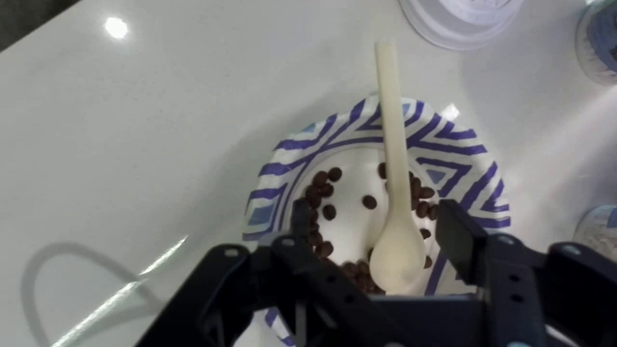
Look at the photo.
[request] I'd like to know the distance between the spot at (x=91, y=20) and the spot at (x=470, y=283). (Unit: meters) Answer in JSON.
[reply] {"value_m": 0.211}
[request] I need to know if the spot at (x=102, y=110) is closer than 0.079 m to the camera. Answer in JSON.
[reply] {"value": false}
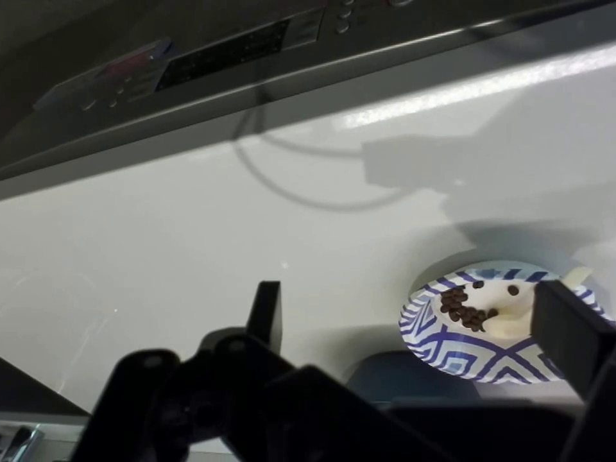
[request] I'd like to know the distance between the spot at (x=327, y=113) and the spot at (x=552, y=273). (Unit: meters) Answer in JSON.
[reply] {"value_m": 0.196}
[request] I need to know if the spot at (x=486, y=179) is closer than 0.22 m to the camera. Answer in JSON.
[reply] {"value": false}
